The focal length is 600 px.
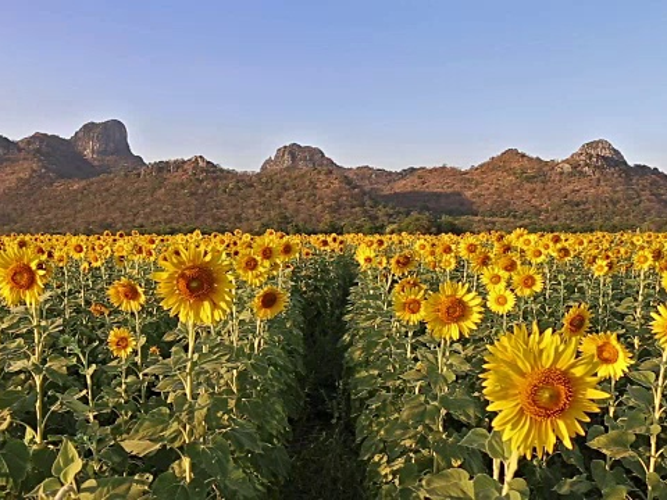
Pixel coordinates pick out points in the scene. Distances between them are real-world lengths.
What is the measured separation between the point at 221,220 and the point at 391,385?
199ft

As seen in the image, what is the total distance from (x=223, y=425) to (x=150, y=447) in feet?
2.65

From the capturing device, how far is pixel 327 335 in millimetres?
11811

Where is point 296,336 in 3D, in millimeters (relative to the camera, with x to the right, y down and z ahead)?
(-537, 1261, 8727)

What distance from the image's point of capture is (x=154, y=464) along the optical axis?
436 cm

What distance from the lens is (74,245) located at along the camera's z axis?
37.8ft

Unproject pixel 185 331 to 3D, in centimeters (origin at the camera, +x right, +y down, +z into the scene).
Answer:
(-148, 81, 596)

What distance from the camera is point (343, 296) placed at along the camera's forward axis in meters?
15.9

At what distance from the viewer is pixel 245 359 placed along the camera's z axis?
5.19 metres

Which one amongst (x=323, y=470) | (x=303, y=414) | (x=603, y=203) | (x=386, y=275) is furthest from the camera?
(x=603, y=203)

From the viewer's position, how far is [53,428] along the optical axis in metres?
5.44

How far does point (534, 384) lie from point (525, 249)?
8837mm

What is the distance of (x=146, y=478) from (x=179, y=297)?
46.0 inches

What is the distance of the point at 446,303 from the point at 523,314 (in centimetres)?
468

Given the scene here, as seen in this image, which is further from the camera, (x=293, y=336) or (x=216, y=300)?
(x=293, y=336)

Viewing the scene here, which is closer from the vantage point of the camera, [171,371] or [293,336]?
[171,371]

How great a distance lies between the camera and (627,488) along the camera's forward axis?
346cm

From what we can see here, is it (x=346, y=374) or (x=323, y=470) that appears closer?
(x=323, y=470)

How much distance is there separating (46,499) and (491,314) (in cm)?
717

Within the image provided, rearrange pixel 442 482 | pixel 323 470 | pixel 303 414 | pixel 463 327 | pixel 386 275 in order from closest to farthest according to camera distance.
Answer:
pixel 442 482 < pixel 463 327 < pixel 323 470 < pixel 303 414 < pixel 386 275

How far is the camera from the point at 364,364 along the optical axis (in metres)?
7.96

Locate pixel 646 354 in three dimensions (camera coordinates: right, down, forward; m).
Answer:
(3.97, 1.33, 7.85)

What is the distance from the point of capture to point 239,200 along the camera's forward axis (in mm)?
71246
